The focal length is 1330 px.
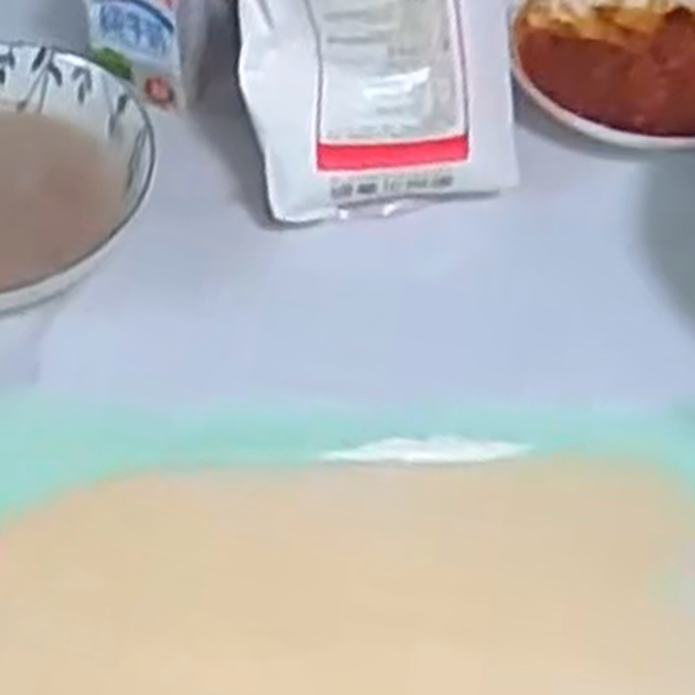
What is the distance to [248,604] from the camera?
1.960 feet

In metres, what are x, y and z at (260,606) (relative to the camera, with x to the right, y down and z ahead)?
(-0.039, 0.115, 0.597)

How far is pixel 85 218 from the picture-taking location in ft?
2.33

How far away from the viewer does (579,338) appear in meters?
0.72

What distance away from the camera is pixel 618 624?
0.60 m

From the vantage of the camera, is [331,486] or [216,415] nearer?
[331,486]

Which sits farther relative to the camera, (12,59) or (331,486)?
(12,59)

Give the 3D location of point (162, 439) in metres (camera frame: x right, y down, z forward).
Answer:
(-0.096, 0.047, 0.686)

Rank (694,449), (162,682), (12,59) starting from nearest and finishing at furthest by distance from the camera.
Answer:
(162,682) < (694,449) < (12,59)

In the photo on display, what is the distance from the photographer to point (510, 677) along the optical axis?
59.4 cm

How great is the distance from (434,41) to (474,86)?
34 millimetres

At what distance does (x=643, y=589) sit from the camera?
60.8cm

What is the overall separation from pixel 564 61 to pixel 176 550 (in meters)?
0.38

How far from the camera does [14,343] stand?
684 mm

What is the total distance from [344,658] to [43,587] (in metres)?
0.14

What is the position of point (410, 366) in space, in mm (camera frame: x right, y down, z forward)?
(34, 10, 719)

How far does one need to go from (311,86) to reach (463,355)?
0.17 meters

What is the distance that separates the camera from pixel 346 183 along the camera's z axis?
70.5cm

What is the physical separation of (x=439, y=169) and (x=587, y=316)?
0.11 meters

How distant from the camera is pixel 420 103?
686 mm

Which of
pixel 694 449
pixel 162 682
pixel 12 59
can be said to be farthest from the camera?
pixel 12 59

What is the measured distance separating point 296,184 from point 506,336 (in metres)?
0.14

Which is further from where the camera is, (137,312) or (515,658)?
(137,312)
